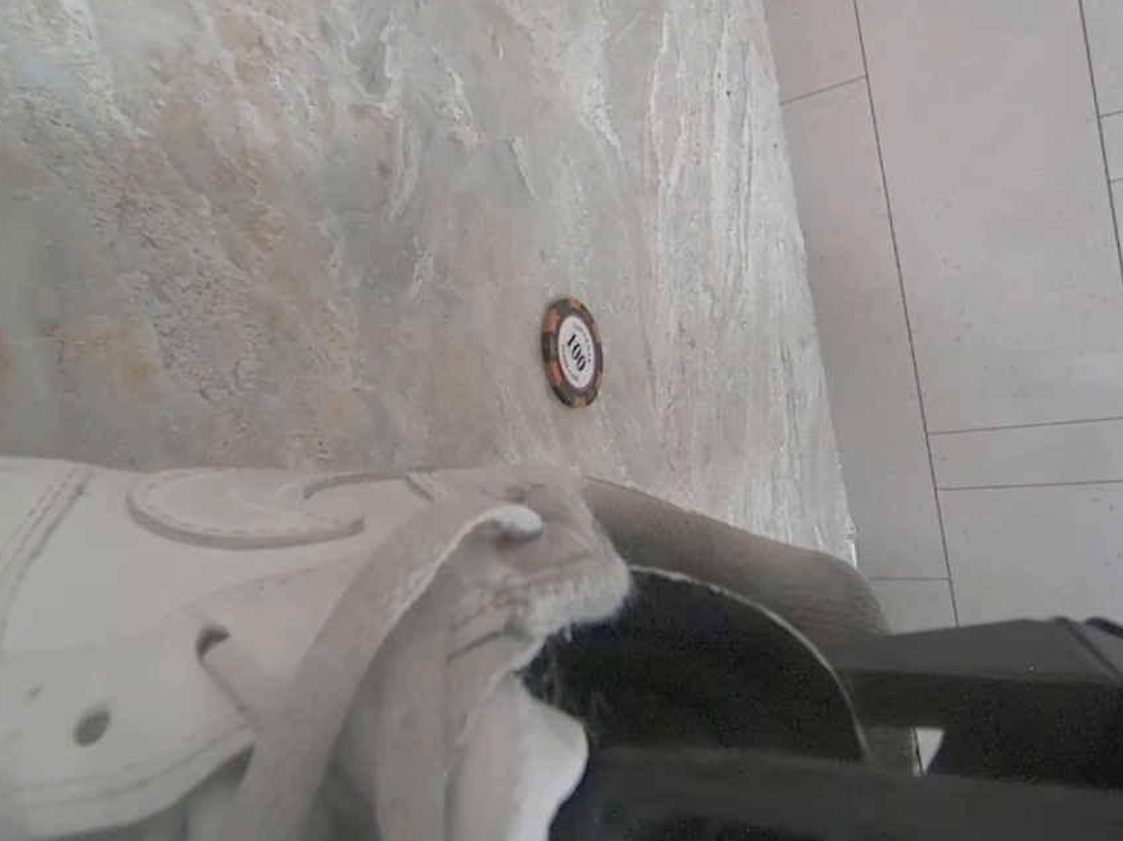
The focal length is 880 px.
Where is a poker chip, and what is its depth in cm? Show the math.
Pixel: (570, 338)
Edges: (560, 299), (582, 407)
Size in pixels = √((582 − 560)² + (407 − 299)²) = 110 px
Real size ≈ 3.9 cm
Distance = focal length × real size ÷ size in pixels = 880 × 3.9 ÷ 110 = 31.2 cm
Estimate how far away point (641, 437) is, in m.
0.37
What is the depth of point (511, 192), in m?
0.31
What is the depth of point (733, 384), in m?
0.45
